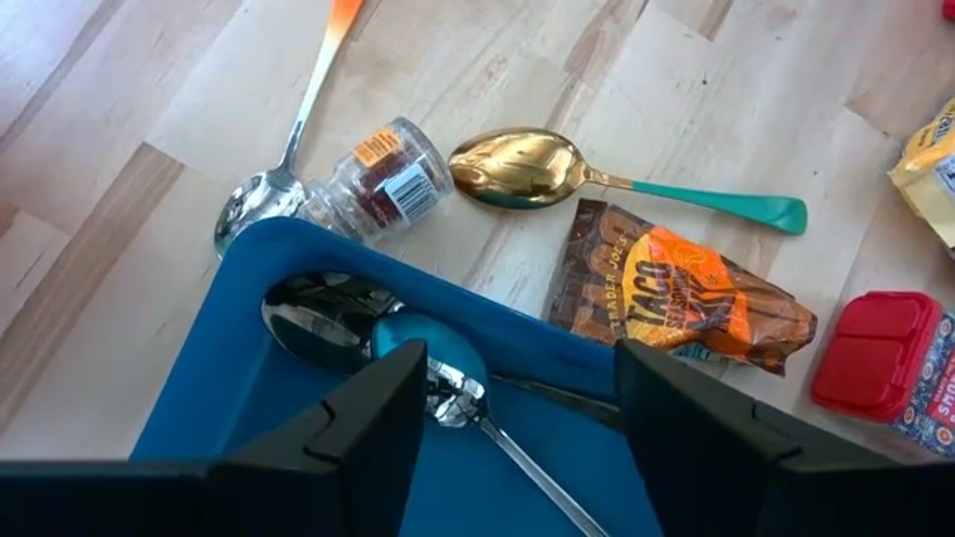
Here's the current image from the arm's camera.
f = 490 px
Would nudging the camera rightward bring the blue tray located at (224, 403) closer to the middle of the view?
A: no
B: yes
A
Dragging the mouse pointer from the taco packet located at (679, 291) to the tipped spice jar located at (379, 170) in this image, which way would it move, left or right?
A: right
B: left
B
Is the horizontal gap from the taco packet located at (679, 291) to the left edge bigger than half the image width?
A: no
B: yes
B
Suppose the steel spoon located at (336, 322) gets towed away from the gold spoon located at (521, 169). Which side of the steel spoon located at (336, 322) is at the front, right or left?
A: left
B: right
A
